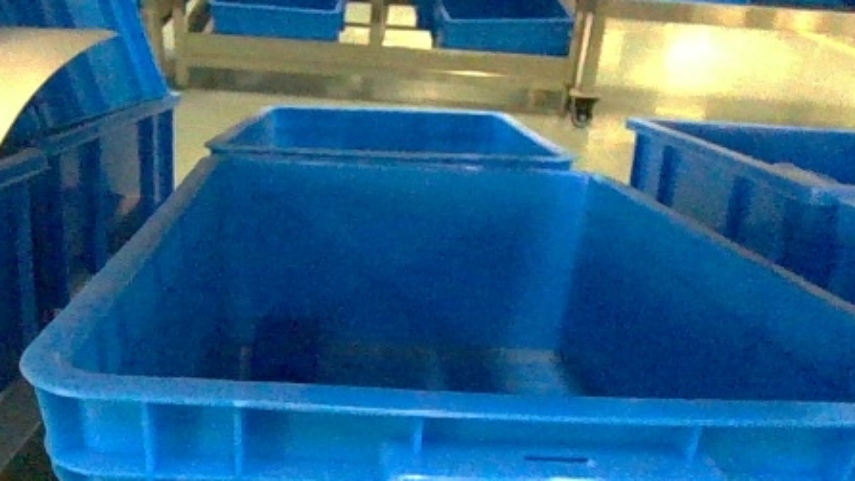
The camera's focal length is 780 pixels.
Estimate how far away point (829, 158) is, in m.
1.04
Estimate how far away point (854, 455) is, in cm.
23.5
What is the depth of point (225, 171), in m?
0.60
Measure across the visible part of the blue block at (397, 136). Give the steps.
Real size ≈ 32.1 cm
Endpoints: (229, 131), (547, 141)
Apparent size = √((547 − 229)² + (141 − 131)²) = 318 px
